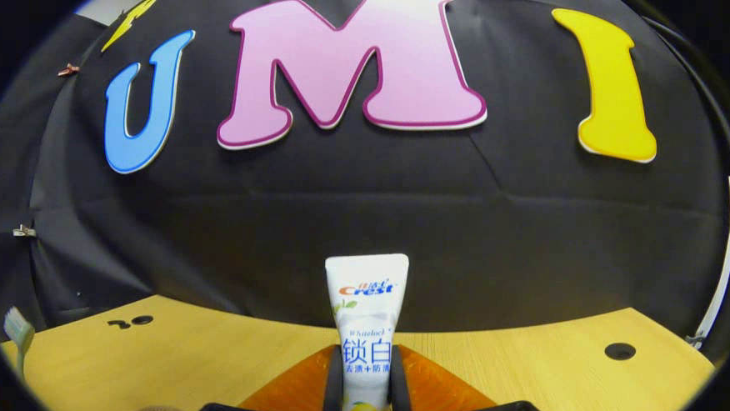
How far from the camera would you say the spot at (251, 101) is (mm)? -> The spot at (251, 101) sits about 322 millimetres away.
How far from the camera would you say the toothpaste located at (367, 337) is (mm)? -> The toothpaste located at (367, 337) sits about 116 millimetres away.
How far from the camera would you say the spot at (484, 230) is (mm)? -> The spot at (484, 230) sits about 316 millimetres away.
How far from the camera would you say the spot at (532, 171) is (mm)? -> The spot at (532, 171) sits about 292 millimetres away.
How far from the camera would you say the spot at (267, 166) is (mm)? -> The spot at (267, 166) sits about 344 millimetres away.
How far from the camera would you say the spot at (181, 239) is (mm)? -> The spot at (181, 239) sits about 417 millimetres away.
